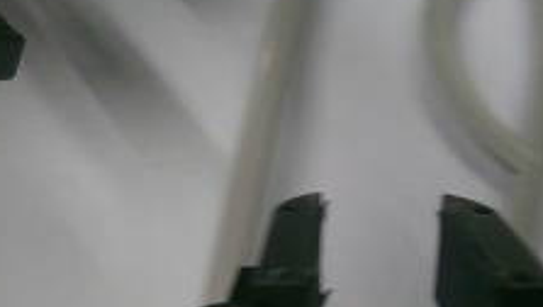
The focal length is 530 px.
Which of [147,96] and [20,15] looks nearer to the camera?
[147,96]

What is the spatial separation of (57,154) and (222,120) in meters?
0.064

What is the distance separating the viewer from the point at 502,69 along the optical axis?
0.611ft

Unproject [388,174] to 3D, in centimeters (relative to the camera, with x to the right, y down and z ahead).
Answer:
(3.9, 0.7, 17.5)

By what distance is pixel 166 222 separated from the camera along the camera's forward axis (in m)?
0.184

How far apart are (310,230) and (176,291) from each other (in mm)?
93

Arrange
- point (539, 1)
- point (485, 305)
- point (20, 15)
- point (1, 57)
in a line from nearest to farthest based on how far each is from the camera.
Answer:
point (485, 305) → point (1, 57) → point (539, 1) → point (20, 15)

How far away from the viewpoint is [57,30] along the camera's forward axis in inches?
9.67

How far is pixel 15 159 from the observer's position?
213 mm

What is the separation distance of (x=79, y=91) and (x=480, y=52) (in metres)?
0.158

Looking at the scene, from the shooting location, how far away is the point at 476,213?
90 mm

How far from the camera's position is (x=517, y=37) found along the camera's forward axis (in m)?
0.192

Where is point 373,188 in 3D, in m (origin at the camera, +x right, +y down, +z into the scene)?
(0.034, 0.012, 0.173)

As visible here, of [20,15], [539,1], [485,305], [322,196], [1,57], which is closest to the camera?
[485,305]

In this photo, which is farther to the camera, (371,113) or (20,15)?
(20,15)

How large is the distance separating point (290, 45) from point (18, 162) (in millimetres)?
113

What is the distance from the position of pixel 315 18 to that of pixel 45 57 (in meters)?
0.116

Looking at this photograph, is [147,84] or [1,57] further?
[147,84]

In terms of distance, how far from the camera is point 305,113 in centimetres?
19.5

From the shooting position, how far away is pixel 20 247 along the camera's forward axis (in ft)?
0.627

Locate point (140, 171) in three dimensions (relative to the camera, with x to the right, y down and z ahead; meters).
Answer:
(-0.047, 0.007, 0.197)

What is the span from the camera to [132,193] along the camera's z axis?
19.3 cm

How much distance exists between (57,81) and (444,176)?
0.160 m
